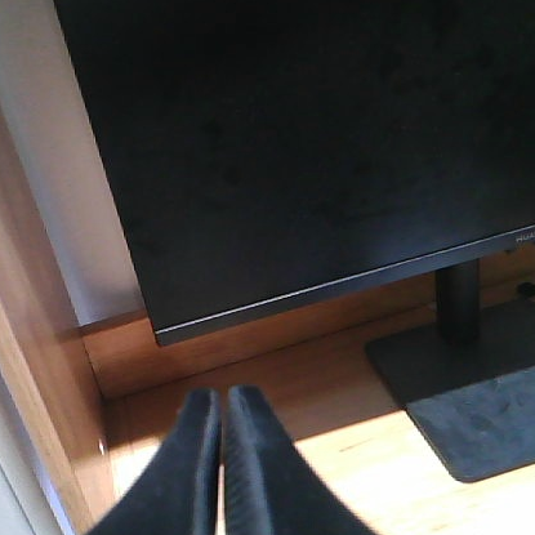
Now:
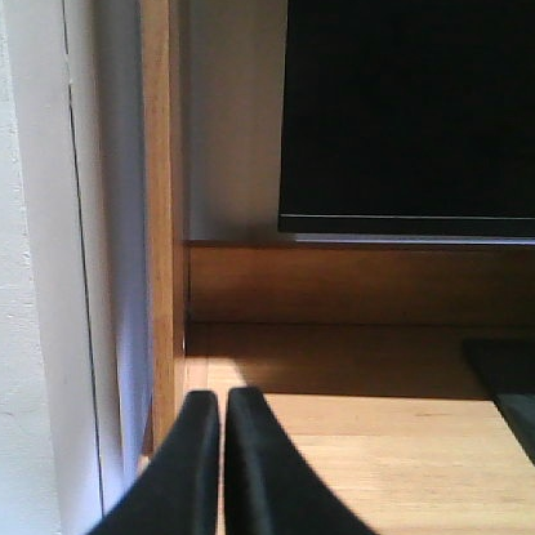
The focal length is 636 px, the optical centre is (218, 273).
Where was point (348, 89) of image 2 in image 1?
[183, 201]
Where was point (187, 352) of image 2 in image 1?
[109, 444]
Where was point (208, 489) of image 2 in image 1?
on the gripper
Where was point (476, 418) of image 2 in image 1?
[393, 437]
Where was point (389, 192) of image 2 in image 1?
[254, 280]
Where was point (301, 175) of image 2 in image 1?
[163, 290]
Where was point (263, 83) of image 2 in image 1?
hidden
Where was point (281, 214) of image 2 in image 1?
[156, 330]
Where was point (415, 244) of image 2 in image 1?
hidden
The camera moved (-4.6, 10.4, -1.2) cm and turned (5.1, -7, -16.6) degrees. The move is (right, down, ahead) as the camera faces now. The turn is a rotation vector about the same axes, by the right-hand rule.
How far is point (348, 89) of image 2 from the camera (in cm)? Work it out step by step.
In image 1: (183, 201)
Lens distortion: small
With the camera's turn undone = (183, 201) rotated by (-5.1, 7, 16.6) degrees = (274, 261)
Disparity in y = 261 − 89 = 172 px
Pixels from centre = 261 − 273 = -12 px
Depth = (focal length × move down − pixels from centre × move ahead) / disparity = (636 × 10.4 − (-12) × (-1.2)) / 172 = (6614.4 − 14.4) / 172 = 6600 / 172 = 38.4 cm
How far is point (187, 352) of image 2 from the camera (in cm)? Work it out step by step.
In image 1: (109, 444)
Lens distortion: small
With the camera's turn undone = (109, 444) rotated by (-5.1, 7, 16.6) degrees = (132, 474)
Disparity in y = 474 − 352 = 122 px
Pixels from centre = 474 − 273 = 201 px
Depth = (focal length × move down − pixels from centre × move ahead) / disparity = (636 × 10.4 − 201 × (-1.2)) / 122 = (6614.4 − (-241.2)) / 122 = 6855.6 / 122 = 56.2 cm
